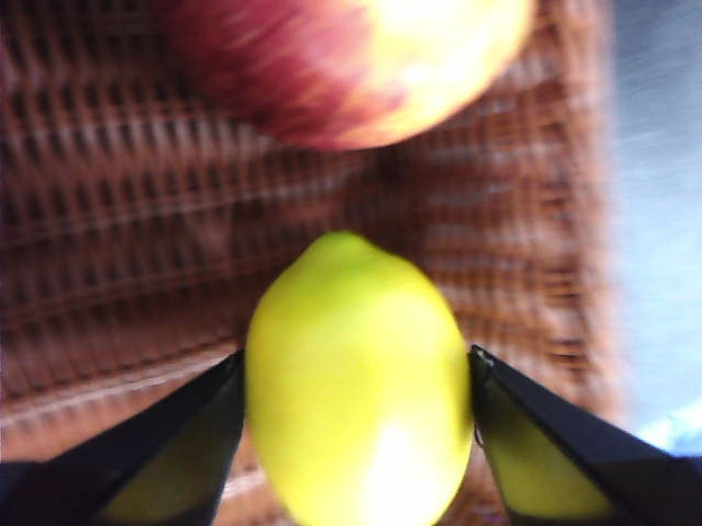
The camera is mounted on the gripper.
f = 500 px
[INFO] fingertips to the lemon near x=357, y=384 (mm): 31
